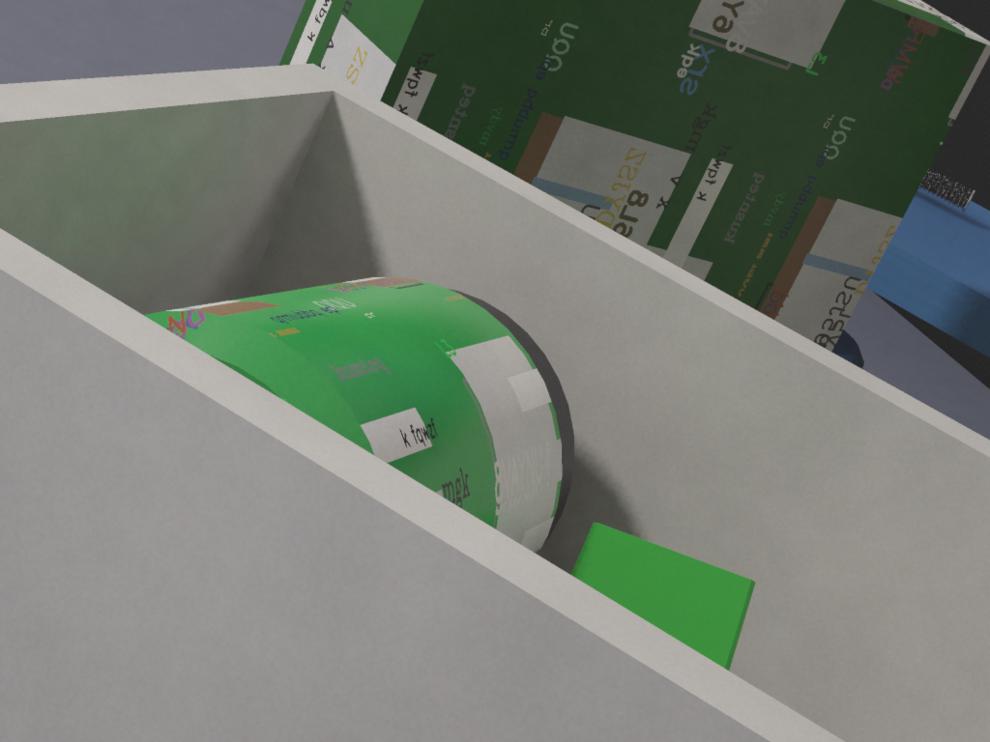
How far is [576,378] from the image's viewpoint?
0.48 metres

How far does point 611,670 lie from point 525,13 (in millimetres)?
282

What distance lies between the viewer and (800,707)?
47.5 centimetres

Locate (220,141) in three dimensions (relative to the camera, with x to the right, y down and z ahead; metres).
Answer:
(-0.059, -0.049, 0.454)

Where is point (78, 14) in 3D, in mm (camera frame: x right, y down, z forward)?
(-743, -638, 3789)

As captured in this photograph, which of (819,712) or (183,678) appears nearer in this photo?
(183,678)

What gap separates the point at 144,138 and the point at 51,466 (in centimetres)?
12.4

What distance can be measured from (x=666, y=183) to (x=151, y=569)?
0.30 m

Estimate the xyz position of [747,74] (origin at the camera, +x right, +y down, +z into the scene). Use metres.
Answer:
(0.069, -0.081, 0.577)

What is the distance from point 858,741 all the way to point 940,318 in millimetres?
285

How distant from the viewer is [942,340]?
430.9cm

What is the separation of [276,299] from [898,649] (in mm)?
164

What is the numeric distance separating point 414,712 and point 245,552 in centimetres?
3.3

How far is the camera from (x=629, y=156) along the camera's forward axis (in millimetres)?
573

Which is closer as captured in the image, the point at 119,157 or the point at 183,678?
the point at 183,678

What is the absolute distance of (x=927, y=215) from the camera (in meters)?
0.81

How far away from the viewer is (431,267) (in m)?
0.49

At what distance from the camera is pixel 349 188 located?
0.49 meters

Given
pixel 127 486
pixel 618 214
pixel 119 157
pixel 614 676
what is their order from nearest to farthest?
pixel 614 676
pixel 127 486
pixel 119 157
pixel 618 214

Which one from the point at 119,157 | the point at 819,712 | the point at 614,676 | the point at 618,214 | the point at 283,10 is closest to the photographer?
the point at 614,676

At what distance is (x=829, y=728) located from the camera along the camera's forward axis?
1.553 feet

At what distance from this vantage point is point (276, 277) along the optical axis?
0.51 meters
